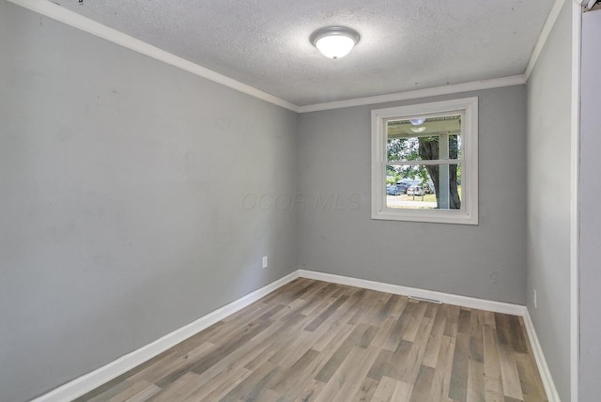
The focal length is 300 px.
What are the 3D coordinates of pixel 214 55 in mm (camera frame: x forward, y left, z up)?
(2389, 684, 1155)

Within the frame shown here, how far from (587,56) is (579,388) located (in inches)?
56.7

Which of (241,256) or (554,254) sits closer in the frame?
(554,254)

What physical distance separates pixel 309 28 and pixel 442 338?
261 cm

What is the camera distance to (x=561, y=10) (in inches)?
63.8

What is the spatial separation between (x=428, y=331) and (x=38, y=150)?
313 cm

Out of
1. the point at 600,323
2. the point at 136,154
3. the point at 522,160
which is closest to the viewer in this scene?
the point at 600,323

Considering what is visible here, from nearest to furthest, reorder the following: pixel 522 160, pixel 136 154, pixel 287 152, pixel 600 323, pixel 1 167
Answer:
pixel 600 323, pixel 1 167, pixel 136 154, pixel 522 160, pixel 287 152

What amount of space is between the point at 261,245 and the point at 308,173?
1.19m

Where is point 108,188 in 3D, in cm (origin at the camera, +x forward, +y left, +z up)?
(200, 128, 8)

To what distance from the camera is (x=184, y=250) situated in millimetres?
2531

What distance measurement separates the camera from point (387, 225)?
3559 mm

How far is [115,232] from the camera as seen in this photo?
6.72ft

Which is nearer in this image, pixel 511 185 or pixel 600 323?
pixel 600 323

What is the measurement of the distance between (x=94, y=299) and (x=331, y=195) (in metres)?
2.70

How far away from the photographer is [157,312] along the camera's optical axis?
7.62 feet

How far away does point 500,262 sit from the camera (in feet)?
9.87

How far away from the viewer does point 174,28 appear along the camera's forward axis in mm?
1977

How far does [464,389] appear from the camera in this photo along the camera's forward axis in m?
1.91

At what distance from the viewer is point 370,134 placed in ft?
11.8

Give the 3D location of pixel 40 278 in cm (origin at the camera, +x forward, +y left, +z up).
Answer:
(170, 148, -44)

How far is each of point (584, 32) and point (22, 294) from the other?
303cm

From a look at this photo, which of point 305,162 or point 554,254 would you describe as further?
point 305,162
